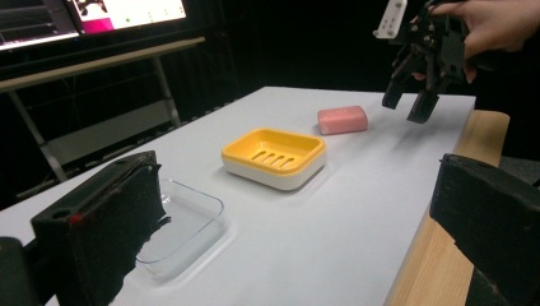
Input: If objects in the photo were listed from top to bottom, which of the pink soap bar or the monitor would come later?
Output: the pink soap bar
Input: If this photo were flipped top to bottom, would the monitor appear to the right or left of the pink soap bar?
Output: left
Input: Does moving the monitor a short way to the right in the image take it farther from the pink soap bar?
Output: no
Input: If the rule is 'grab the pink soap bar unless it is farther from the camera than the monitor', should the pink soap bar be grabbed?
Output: yes
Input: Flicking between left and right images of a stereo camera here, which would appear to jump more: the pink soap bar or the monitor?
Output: the pink soap bar
